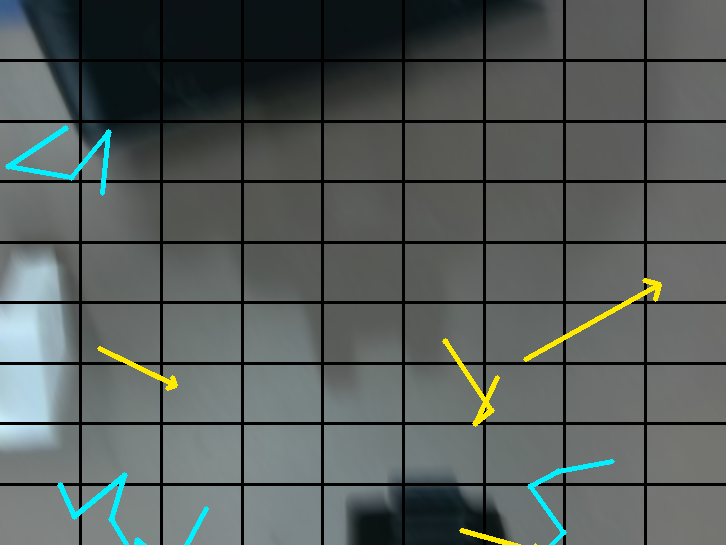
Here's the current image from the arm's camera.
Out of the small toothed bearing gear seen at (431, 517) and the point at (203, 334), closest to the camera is the small toothed bearing gear seen at (431, 517).
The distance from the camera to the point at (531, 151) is 6.6 inches.
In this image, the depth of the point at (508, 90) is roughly 6.4 inches.
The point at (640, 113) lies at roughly 6.7 inches from the camera.
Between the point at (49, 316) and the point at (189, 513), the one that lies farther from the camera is the point at (189, 513).
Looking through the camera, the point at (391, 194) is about 6.6 inches away.
